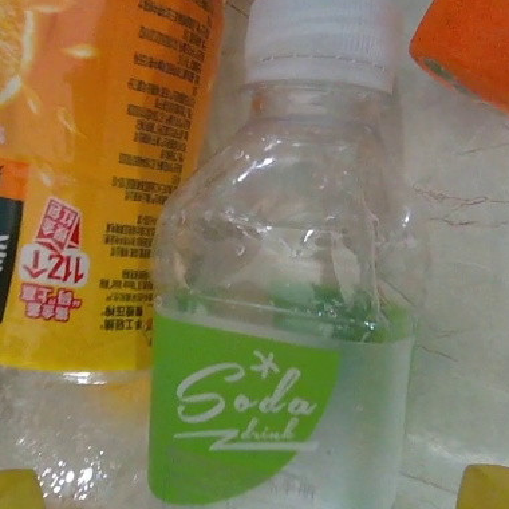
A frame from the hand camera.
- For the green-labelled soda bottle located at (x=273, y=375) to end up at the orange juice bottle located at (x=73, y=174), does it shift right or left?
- Left.
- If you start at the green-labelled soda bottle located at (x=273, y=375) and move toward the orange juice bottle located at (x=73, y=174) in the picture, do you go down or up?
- Up.
